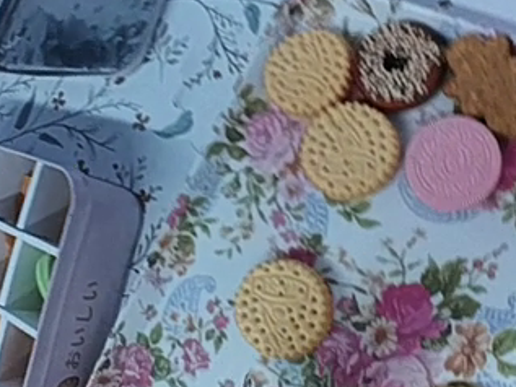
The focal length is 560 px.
Q: Looking at the round tan cookie @ (x=284, y=301), how wide is it?
A: approximately 0.047 m
